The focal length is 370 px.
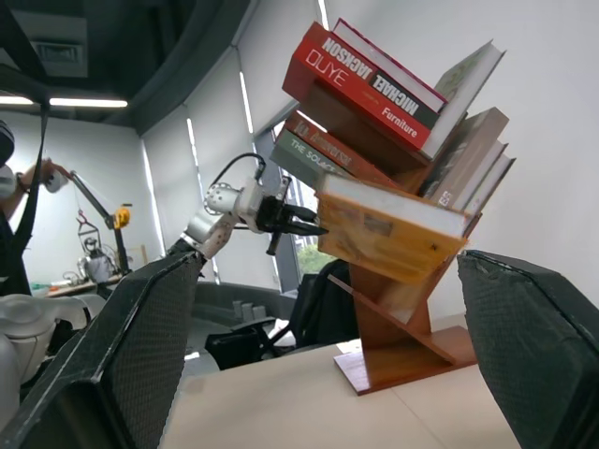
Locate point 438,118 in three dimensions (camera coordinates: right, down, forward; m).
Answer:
(0.218, -0.160, 0.556)

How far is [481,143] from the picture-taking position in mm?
560

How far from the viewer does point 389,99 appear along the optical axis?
21.44 inches

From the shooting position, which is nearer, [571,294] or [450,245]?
[571,294]

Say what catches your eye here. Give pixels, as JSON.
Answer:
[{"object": "wooden bookshelf", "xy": [392, 346]}]

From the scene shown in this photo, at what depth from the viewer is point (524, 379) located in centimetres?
7.1

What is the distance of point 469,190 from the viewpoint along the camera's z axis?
57.6 centimetres

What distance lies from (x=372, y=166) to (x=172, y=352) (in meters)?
0.54

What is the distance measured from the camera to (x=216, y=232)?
0.58m

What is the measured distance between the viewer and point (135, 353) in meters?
0.06

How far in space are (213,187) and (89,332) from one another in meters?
0.53

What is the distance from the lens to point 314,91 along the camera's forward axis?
577 millimetres

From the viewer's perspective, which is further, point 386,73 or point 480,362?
point 386,73

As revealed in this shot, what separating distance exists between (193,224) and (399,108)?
0.36 m

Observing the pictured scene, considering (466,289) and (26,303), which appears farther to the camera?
(26,303)

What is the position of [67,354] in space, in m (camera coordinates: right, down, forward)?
(-0.037, 0.022, 0.060)

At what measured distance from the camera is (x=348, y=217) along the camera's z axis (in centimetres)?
45.4

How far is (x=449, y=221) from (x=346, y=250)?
16.5cm
